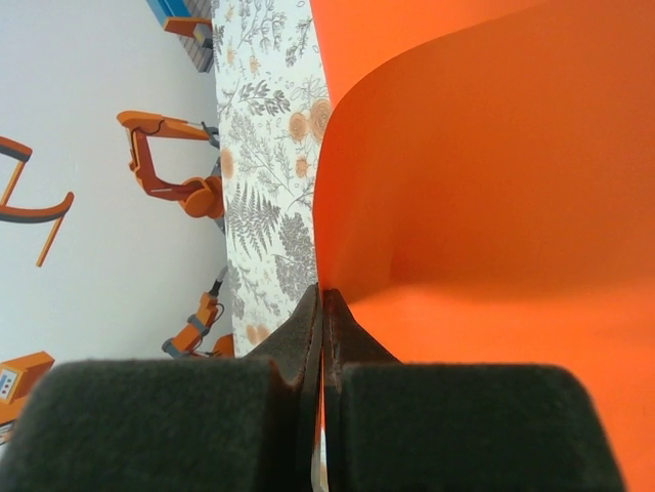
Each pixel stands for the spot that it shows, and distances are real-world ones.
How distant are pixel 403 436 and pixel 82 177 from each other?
0.59 meters

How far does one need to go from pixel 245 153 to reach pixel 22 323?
1.187ft

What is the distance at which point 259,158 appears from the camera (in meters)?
0.46

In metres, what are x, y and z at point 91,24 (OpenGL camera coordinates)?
(-0.289, 0.267, -0.484)

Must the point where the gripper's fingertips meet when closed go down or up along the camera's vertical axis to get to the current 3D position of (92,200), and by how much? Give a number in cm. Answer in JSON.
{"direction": "up", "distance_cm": 7.7}

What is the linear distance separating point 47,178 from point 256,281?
287mm

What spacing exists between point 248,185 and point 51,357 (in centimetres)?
36.0

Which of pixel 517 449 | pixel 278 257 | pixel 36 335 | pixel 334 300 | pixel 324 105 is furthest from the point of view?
pixel 36 335

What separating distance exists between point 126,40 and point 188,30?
3.37 inches

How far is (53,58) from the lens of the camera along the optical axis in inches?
18.50

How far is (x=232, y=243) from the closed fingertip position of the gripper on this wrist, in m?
0.44

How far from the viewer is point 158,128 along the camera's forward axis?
55.8 centimetres

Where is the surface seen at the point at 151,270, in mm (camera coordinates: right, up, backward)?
(-265, -38, -598)

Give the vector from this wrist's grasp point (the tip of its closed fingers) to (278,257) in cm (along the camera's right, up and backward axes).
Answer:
(-5.7, 0.4, -31.9)

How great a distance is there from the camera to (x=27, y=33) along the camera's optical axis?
0.45 m

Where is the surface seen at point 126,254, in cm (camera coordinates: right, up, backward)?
(-29.0, -1.5, -57.2)

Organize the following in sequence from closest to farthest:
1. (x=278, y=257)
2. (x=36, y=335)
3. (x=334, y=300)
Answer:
1. (x=334, y=300)
2. (x=278, y=257)
3. (x=36, y=335)

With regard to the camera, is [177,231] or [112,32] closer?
[112,32]

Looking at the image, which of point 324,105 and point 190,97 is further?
point 190,97

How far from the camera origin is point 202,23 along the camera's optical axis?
1.838 ft

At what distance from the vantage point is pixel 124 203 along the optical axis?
554 mm

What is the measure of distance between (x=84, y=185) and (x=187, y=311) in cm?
24.4

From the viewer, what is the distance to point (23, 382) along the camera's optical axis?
52.6 centimetres

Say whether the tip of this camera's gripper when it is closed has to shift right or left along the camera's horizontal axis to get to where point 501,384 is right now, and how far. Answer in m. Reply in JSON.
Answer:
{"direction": "right", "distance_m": 0.016}

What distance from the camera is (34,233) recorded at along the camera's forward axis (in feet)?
1.63

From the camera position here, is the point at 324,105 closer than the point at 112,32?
Yes

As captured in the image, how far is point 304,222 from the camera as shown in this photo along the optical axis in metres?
0.41
